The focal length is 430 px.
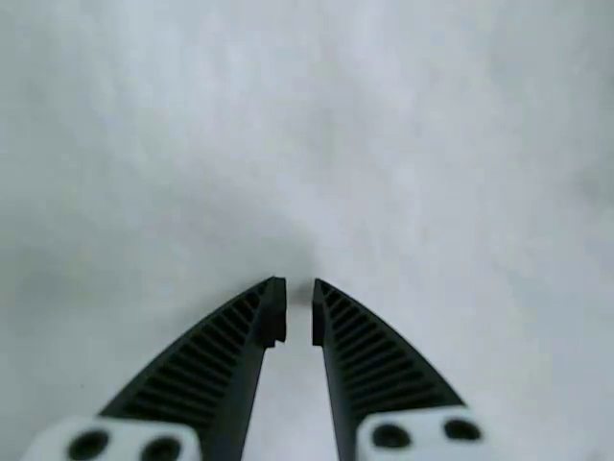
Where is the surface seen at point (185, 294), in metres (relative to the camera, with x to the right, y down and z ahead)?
(-0.036, 0.019, 0.128)

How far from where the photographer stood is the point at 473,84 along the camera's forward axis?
0.366 feet

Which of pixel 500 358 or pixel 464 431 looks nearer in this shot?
pixel 464 431

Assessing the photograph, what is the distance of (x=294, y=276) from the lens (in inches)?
4.97

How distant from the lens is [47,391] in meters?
0.139

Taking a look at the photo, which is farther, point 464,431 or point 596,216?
point 596,216

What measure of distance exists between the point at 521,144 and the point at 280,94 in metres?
0.065

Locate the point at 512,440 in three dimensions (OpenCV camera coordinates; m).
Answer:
(0.065, 0.066, 0.137)

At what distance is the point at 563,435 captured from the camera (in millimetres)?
135

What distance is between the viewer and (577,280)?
0.406ft

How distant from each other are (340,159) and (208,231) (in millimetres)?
42

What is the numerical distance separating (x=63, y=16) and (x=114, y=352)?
0.095 metres

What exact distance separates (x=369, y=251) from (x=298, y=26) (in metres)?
0.062

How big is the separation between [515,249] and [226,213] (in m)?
0.081

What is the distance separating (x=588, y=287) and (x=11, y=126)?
0.546 ft

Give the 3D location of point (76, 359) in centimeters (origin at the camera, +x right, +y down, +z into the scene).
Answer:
(-7.2, 4.0, 13.5)

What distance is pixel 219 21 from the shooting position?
0.110 meters

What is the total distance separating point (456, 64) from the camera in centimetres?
11.0

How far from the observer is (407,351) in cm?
9.4

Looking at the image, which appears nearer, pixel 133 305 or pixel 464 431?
pixel 464 431

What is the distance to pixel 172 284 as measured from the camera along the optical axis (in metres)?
0.128
